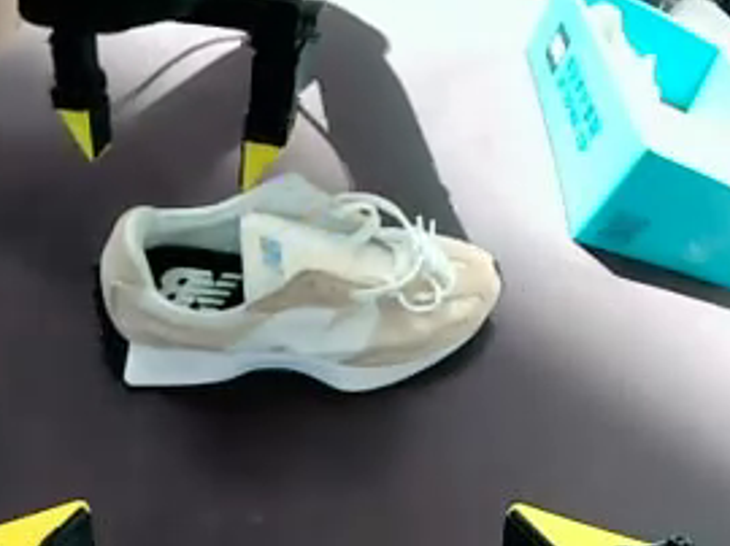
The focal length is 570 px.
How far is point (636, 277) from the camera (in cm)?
51.4
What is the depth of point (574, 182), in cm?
53.2
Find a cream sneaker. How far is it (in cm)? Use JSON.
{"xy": [317, 293], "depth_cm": 32.2}
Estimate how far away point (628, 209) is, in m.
0.468
